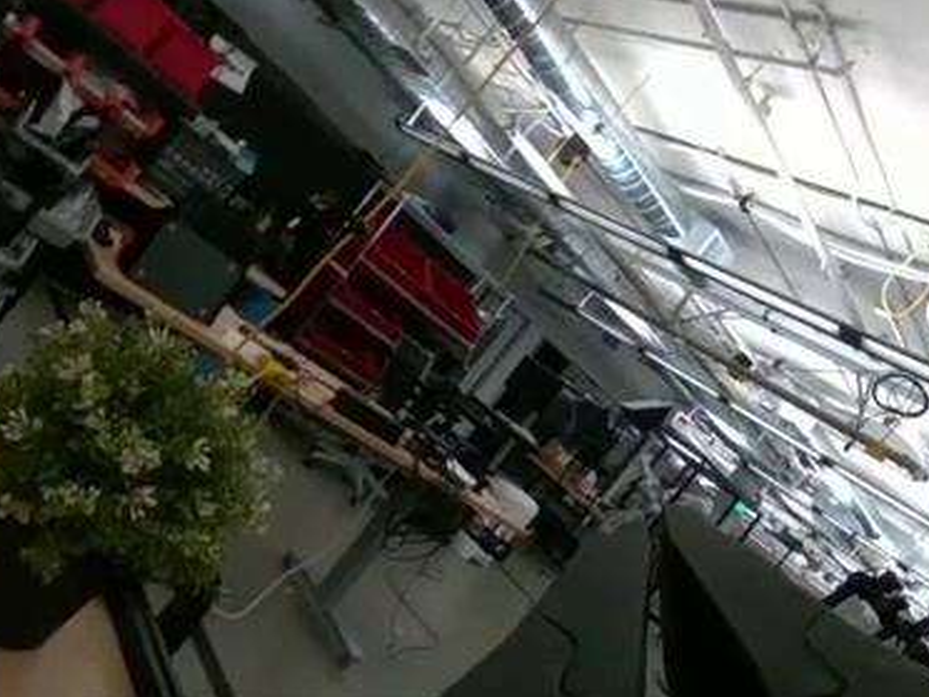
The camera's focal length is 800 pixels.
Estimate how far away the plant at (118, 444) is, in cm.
48.0
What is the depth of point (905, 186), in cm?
366.8
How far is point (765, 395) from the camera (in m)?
5.06
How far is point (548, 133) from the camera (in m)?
4.95
